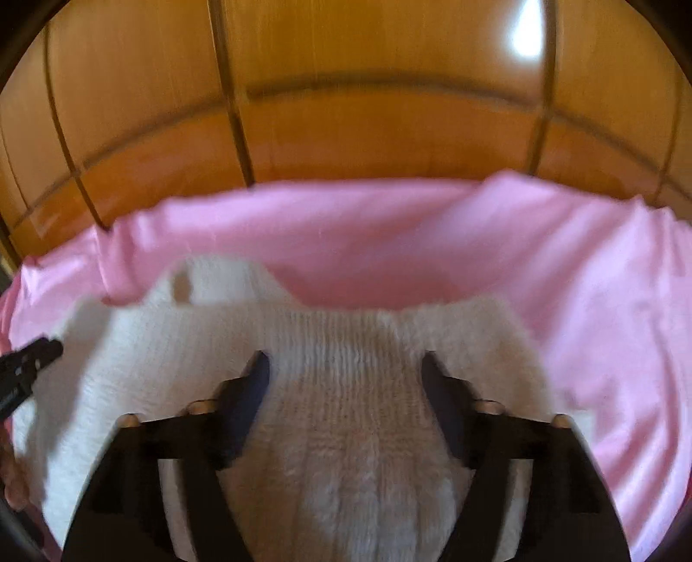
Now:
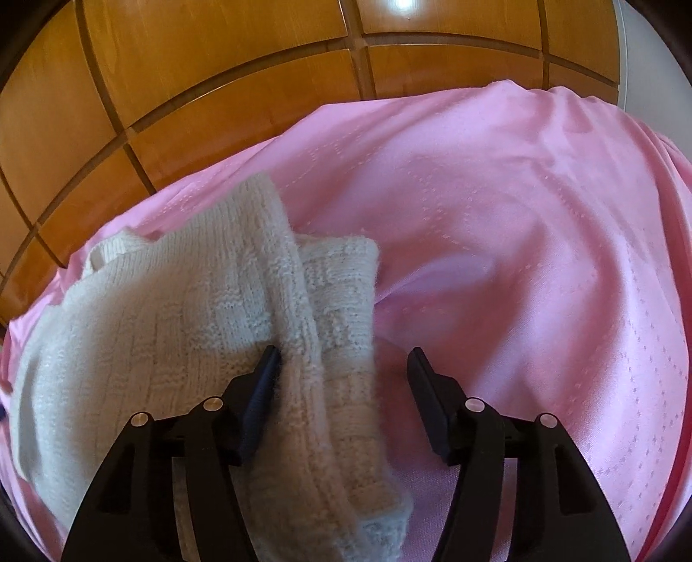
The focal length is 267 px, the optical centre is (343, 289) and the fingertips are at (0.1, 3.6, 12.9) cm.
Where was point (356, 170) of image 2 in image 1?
[560, 300]
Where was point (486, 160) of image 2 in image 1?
[625, 305]
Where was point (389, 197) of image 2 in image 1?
[581, 342]
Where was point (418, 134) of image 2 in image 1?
[597, 266]
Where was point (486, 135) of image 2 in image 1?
[625, 273]
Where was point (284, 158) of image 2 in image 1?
[472, 238]
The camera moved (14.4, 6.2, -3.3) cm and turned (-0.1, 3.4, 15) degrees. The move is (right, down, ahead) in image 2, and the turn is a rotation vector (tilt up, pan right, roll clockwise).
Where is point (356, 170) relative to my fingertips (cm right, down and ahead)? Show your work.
In image 1: (560, 300)
Lens distortion: too large to triangulate
Depth ≈ 20.8 cm
Right of the camera ≈ 1.1 cm
Down from the camera ≈ -10.0 cm
From the fingertips = (right, down, depth) − fingertips = (1.1, -10.0, 20.8) − (0.1, 3.6, 12.9) = (1.0, -13.6, 7.9) cm
Between the fingers? no
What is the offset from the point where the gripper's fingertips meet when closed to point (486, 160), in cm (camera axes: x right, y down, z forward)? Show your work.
In image 1: (625, 305)
Lens distortion: too large to triangulate
Depth ≈ 20.0 cm
Right of the camera ≈ 13.3 cm
Down from the camera ≈ -11.9 cm
From the fingertips = (right, down, depth) − fingertips = (13.3, -11.9, 20.0) − (0.1, 3.6, 12.9) = (13.2, -15.5, 7.1) cm
Between the fingers? no
